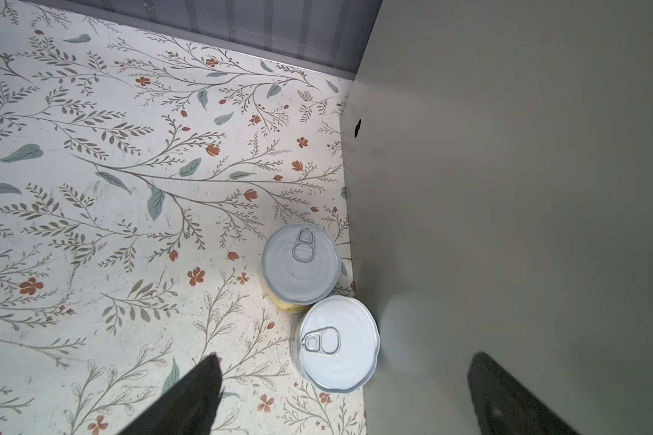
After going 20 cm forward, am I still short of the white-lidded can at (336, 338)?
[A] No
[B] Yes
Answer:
[A]
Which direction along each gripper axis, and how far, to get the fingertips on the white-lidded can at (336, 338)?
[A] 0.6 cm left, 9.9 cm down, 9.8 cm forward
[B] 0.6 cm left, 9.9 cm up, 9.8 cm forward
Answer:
[A]
